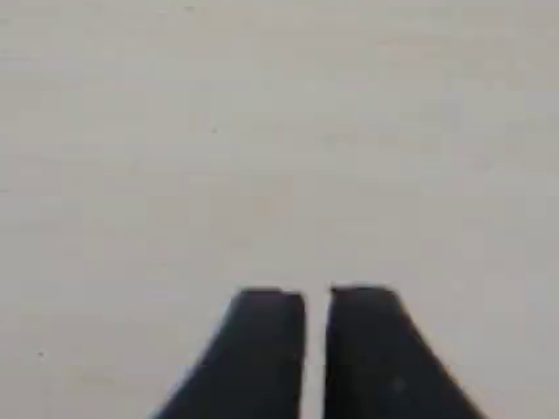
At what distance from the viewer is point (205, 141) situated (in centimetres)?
46.0

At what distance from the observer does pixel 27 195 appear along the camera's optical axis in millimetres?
421

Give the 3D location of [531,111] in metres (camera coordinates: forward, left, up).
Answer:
(0.506, -0.109, 0.042)

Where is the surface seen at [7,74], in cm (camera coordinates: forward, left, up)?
(48.2, 11.1, 5.5)

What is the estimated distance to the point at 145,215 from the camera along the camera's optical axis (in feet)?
1.375

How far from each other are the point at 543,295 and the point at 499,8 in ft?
0.710

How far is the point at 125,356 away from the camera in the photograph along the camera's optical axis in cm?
36.4

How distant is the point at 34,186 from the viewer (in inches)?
16.76

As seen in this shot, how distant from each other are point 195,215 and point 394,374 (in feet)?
1.076

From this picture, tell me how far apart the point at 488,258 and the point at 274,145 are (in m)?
0.097

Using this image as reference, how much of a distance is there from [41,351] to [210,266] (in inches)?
2.62

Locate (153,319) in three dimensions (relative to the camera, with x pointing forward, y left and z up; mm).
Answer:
(379, 40, -35)

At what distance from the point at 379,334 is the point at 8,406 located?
25.7cm

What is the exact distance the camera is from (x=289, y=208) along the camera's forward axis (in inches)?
17.03

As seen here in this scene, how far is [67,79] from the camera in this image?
0.485m

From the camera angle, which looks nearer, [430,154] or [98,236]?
[98,236]

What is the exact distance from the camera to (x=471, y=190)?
45.4 centimetres

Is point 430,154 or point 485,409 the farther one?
point 430,154

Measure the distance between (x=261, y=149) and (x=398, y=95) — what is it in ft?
0.253

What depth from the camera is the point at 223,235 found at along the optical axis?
416 millimetres
